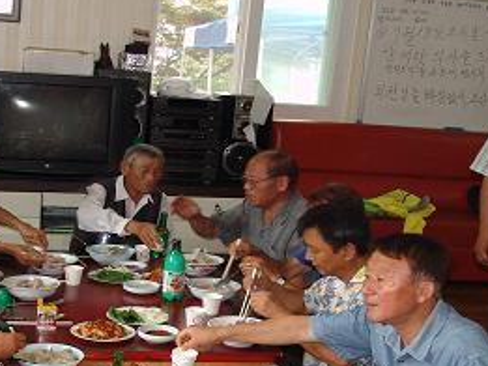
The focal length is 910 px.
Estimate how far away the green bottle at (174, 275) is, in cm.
342.0
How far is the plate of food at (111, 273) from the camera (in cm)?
372.5
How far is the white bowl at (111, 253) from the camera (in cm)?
397.7
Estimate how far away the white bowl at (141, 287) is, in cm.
354.5
